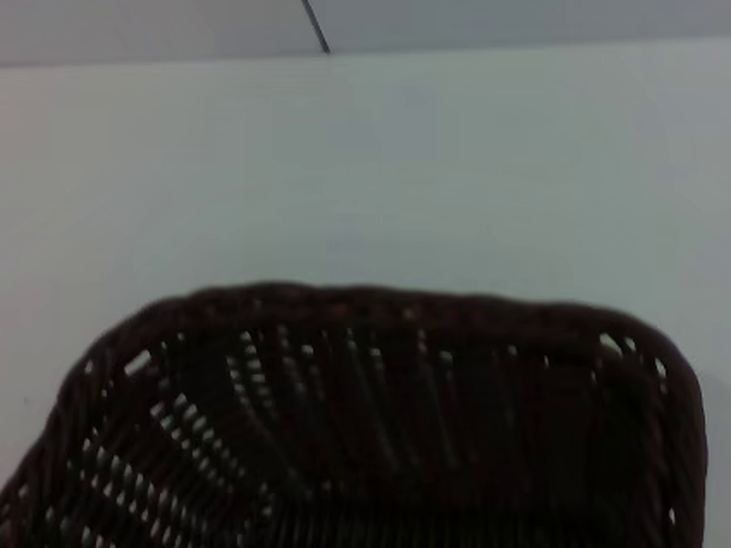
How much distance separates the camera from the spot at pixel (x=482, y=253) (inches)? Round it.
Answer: 18 in.
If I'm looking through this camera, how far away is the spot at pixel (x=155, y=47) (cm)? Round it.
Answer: 59 cm.
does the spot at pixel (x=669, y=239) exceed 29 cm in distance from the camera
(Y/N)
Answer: Y.
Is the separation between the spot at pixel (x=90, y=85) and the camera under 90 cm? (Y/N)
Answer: Y.
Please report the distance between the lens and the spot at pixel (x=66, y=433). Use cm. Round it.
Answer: 33 cm.
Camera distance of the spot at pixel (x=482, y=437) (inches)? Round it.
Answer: 13 in.
